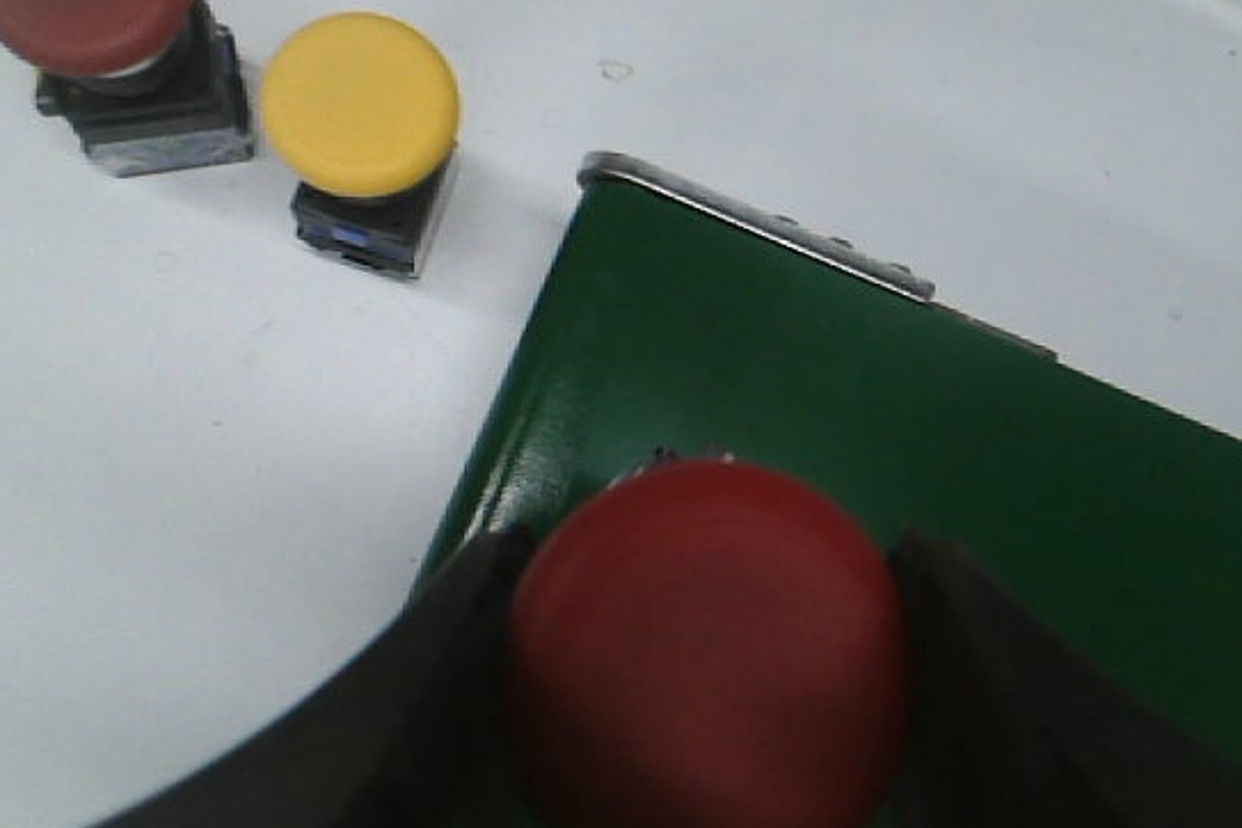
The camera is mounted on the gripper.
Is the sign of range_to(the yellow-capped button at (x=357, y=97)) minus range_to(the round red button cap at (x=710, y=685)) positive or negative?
positive
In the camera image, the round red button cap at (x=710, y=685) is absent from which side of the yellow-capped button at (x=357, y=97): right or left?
left
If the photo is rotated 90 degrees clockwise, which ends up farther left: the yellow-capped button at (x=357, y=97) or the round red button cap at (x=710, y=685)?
the round red button cap
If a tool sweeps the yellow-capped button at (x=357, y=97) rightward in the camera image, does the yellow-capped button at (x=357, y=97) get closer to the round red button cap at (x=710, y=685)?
yes
